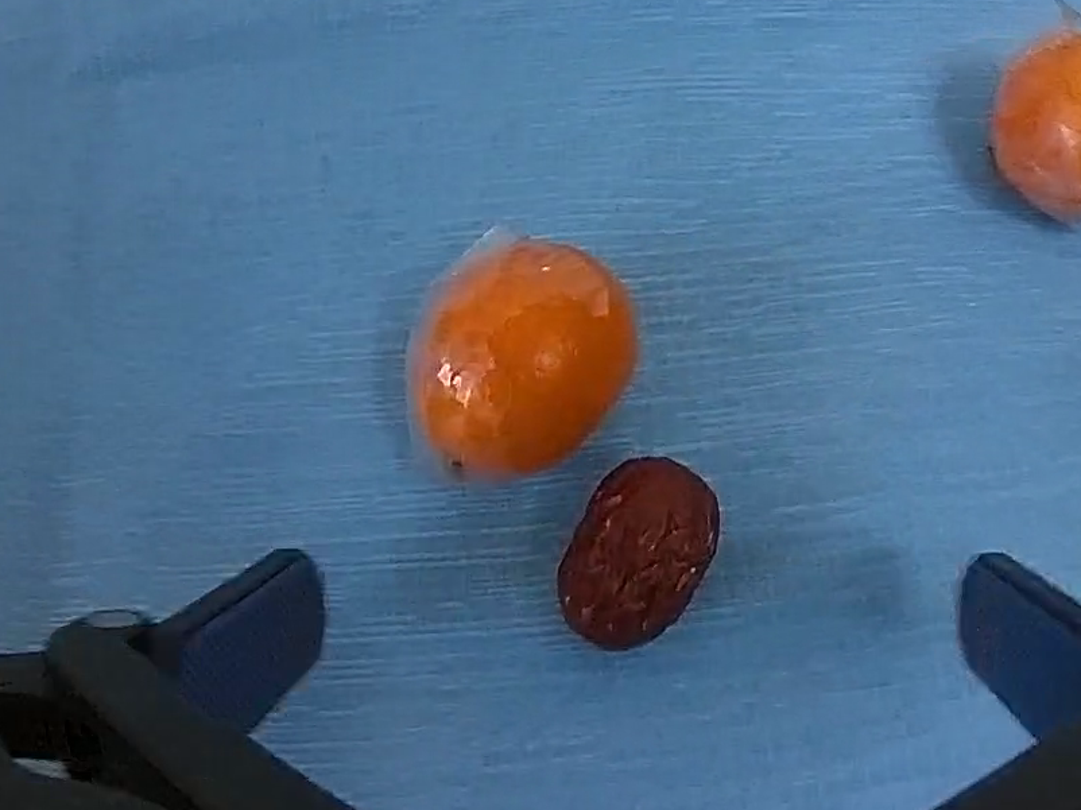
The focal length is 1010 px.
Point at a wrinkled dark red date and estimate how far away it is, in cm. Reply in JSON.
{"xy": [634, 565], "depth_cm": 15.4}
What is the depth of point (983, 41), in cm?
22.1
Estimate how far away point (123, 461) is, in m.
0.166
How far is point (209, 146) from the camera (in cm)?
19.4
